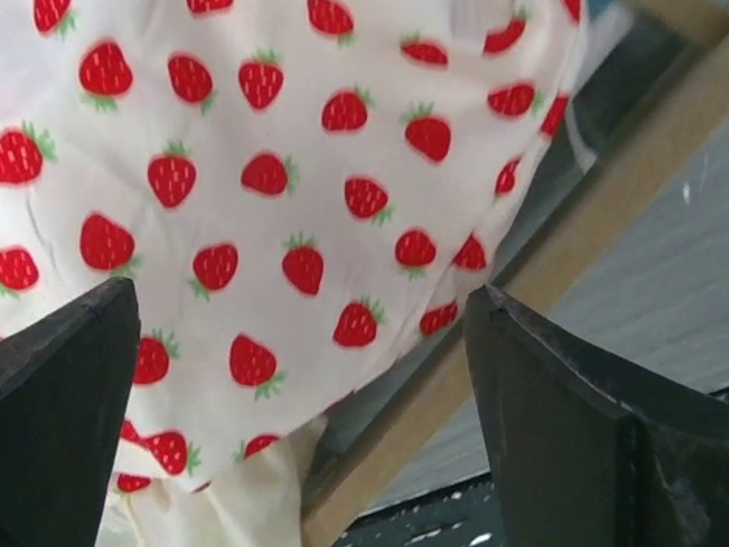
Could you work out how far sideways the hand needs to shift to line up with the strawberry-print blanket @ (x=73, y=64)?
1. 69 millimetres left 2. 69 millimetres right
1.

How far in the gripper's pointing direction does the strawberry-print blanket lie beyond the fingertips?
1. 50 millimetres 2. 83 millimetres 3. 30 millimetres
2.

